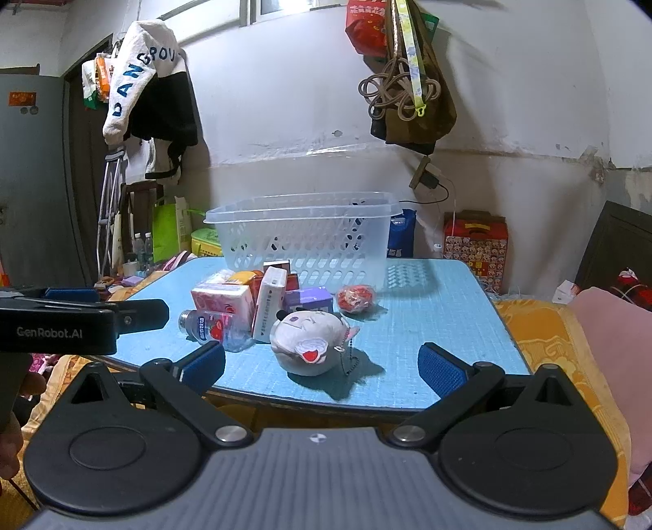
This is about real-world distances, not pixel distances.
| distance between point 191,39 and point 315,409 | 1677 mm |
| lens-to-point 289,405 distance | 238 mm |
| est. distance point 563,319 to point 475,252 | 477 mm |
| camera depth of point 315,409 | 232 mm |
